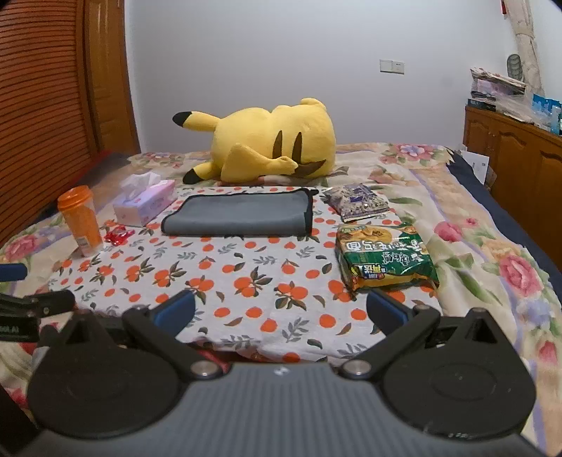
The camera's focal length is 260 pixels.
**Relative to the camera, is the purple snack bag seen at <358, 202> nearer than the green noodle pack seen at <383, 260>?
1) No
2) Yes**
1

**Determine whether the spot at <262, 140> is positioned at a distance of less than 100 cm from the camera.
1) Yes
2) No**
1

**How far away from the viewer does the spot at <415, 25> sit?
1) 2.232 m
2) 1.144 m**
2

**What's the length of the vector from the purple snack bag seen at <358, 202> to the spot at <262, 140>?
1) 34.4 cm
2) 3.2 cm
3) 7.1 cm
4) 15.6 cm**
1

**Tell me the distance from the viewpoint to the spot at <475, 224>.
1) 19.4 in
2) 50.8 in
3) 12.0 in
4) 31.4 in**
1

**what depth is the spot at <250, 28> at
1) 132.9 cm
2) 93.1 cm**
1

